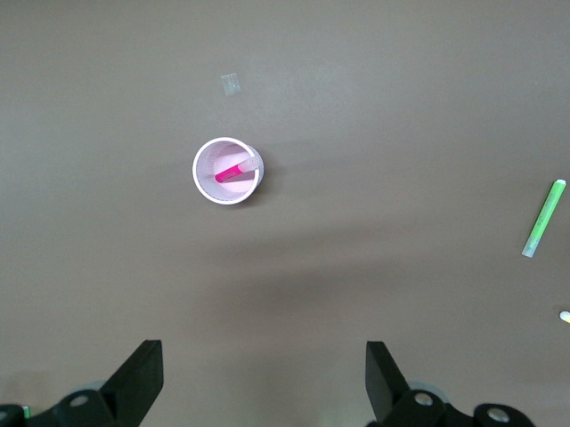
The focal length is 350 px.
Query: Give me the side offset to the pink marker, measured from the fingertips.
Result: left 4.3 cm
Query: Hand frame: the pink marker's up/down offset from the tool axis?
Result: up 10.6 cm
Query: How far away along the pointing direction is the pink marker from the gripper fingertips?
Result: 30.6 cm
